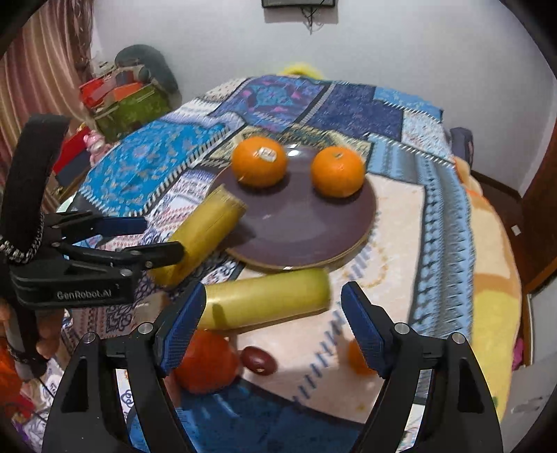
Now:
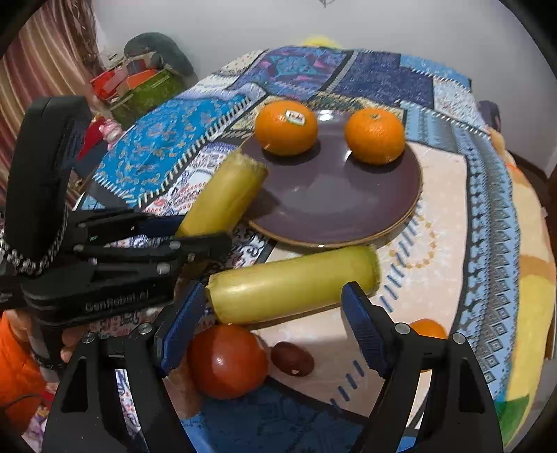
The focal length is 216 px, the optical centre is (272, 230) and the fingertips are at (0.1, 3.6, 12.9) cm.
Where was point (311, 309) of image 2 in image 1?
[273, 319]
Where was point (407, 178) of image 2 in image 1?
[363, 210]
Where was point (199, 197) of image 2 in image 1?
[183, 223]
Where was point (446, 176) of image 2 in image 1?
[403, 206]
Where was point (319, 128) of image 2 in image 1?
[288, 163]
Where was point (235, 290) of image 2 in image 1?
[211, 301]
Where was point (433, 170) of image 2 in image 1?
[390, 201]
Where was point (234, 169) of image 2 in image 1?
[215, 203]
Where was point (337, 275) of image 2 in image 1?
[295, 293]
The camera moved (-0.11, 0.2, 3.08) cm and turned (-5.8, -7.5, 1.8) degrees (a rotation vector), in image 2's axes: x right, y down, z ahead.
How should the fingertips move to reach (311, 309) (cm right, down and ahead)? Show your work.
In image 1: (273, 319)
Lens distortion: too large to triangulate
Estimated depth ≈ 12.7 cm
Right of the camera ≈ 2.4 cm
Down from the camera ≈ 4.9 cm
Offset = (right, down, depth) - fingertips = (2.4, 4.9, 12.7) - (0.1, 3.6, 12.9) = (2.3, 1.3, -0.2) cm
Between the fingers? maybe
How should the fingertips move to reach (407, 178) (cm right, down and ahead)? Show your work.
In image 1: (363, 210)
Lens distortion: too large to triangulate
Estimated depth ≈ 16.8 cm
Right of the camera ≈ 12.6 cm
Down from the camera ≈ -4.9 cm
Offset = (right, down, depth) - fingertips = (12.6, -4.9, 16.8) - (0.1, 3.6, 12.9) = (12.5, -8.5, 3.9) cm
Between the fingers? no
